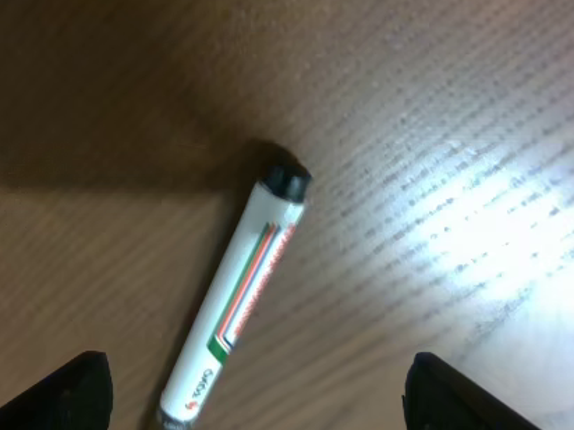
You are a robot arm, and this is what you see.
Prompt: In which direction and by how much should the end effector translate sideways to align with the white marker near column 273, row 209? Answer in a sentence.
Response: The arm's lateral step to align the jaws with the white marker is 0.6 centimeters right.

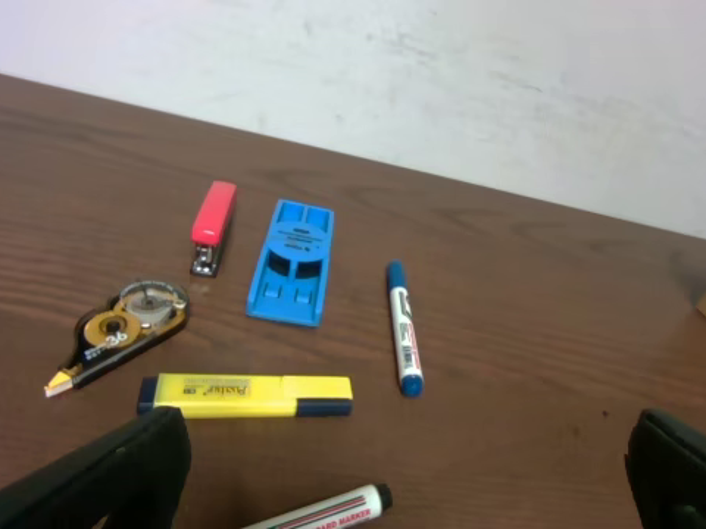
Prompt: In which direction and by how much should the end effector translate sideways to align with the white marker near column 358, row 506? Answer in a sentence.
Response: The arm's lateral step to align the jaws with the white marker near column 358, row 506 is 2.3 centimeters left.

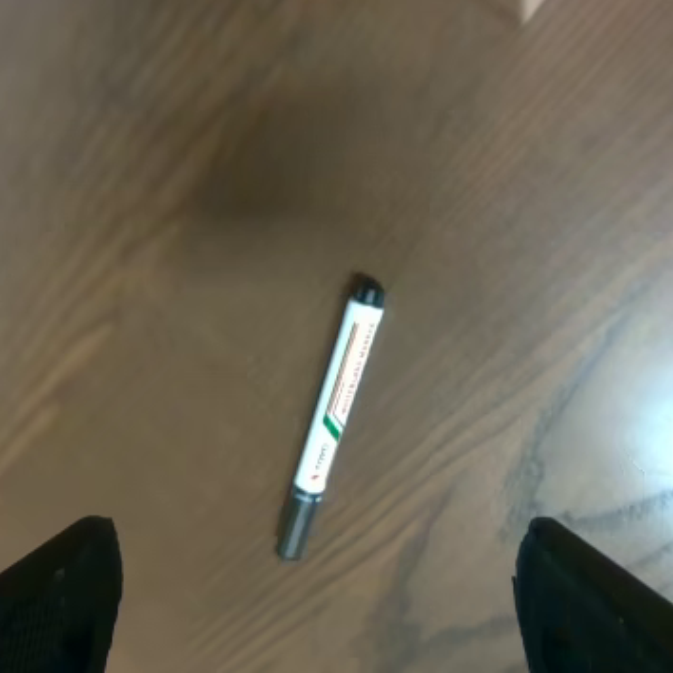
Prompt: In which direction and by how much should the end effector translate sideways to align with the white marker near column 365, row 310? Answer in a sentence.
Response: The arm's lateral step to align the jaws with the white marker is 2.3 centimeters right.

